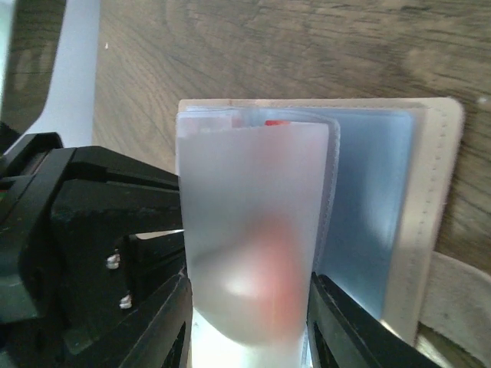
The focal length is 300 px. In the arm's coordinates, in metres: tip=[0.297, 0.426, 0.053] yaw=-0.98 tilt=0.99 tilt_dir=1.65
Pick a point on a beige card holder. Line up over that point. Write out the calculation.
Beige card holder: at (439, 116)
Going straight down, the gripper lands at: (281, 282)
Error right in the image: about 0.041 m
Error up in the image: about 0.053 m
Image right, in the arm's axes = (cos(yaw), sin(yaw)) = (cos(-0.98), sin(-0.98)) = (0.557, -0.830)
Image up, in the arm's axes = (-sin(yaw), cos(yaw)) = (0.830, 0.557)
Move = error right * image right + error up * image up = 0.041 * (0.557, -0.830) + 0.053 * (0.830, 0.557) = (0.067, -0.005) m
New position = tip + move = (0.297, 0.426) + (0.067, -0.005) = (0.364, 0.421) m
Distance to move = sqrt(0.067^2 + (-0.005)^2) = 0.067 m
Lined up before the move (within 0.02 m)? 0.067 >= 0.02, so no
